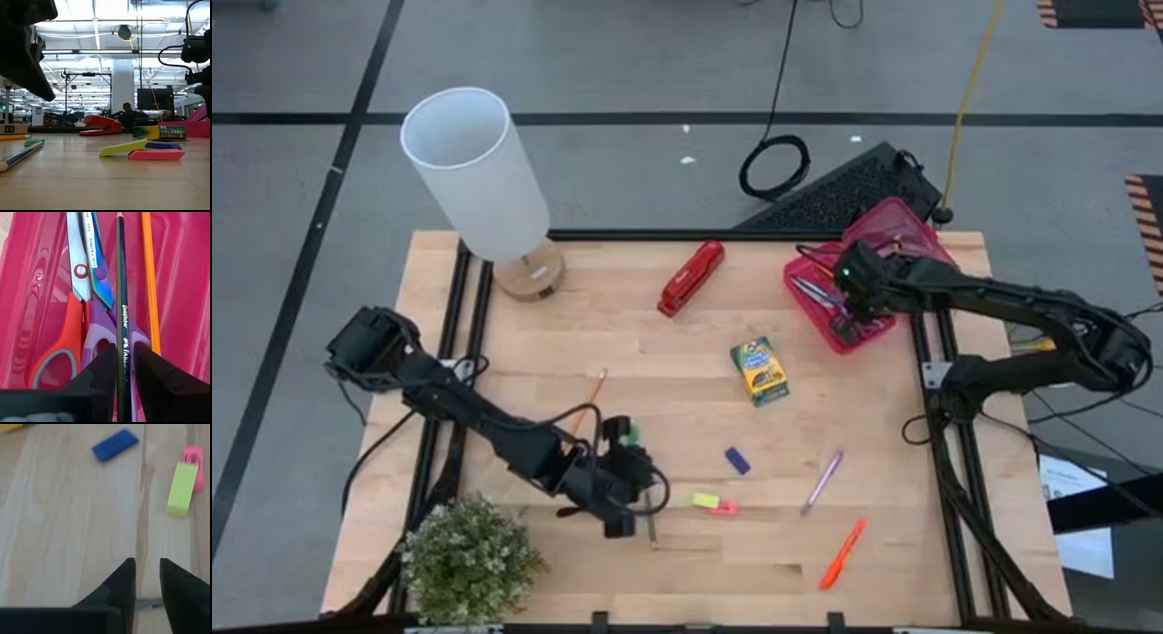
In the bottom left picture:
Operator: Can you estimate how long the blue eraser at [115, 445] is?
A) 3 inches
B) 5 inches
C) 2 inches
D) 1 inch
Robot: C
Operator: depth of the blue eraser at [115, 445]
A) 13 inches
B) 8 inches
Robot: B
